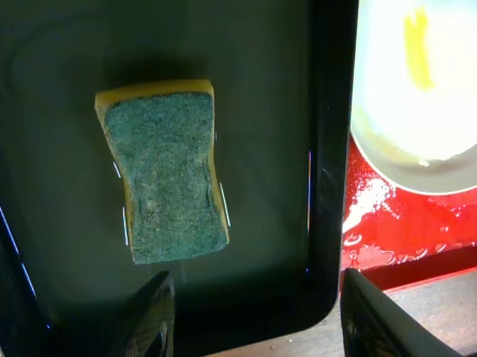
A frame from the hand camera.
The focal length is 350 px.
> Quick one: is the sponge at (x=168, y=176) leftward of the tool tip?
Yes
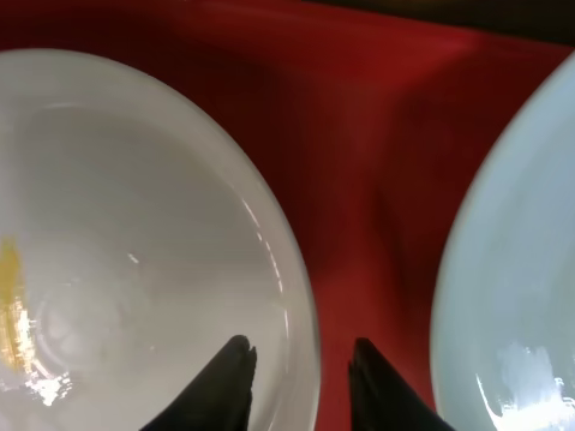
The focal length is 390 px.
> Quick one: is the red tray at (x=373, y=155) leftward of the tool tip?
No
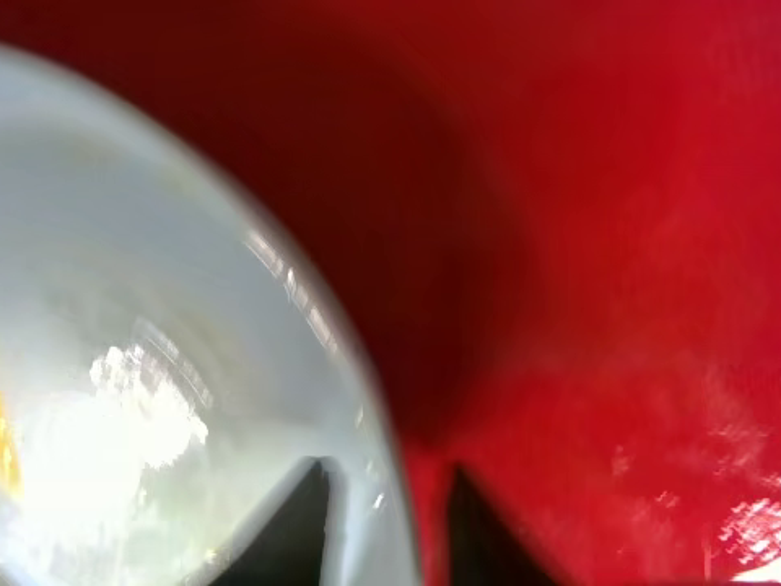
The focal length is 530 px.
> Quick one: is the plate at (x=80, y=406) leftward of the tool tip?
Yes
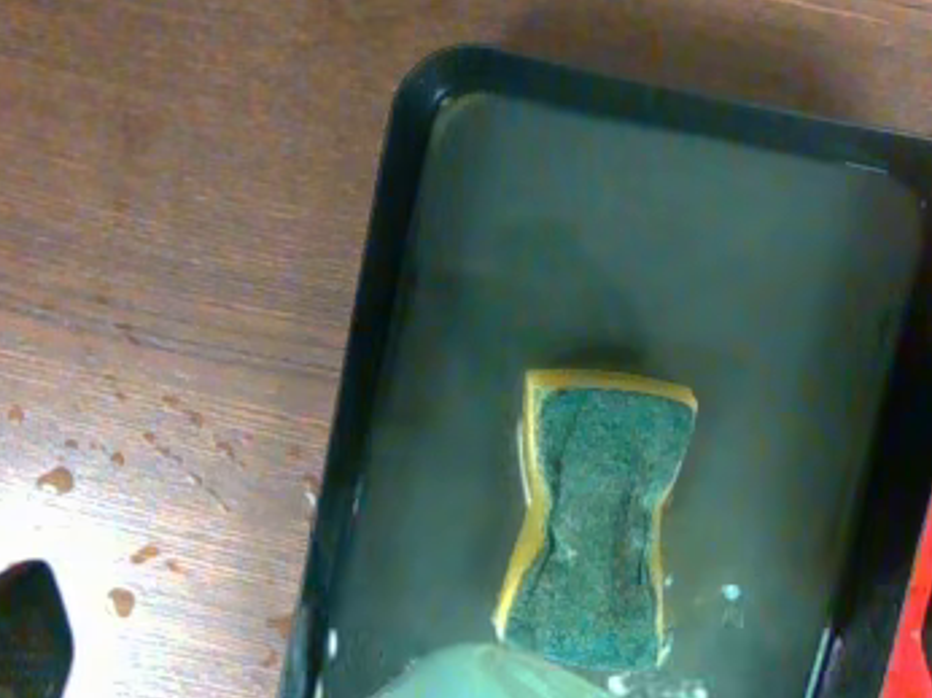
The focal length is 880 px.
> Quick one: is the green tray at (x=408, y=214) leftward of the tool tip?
Yes
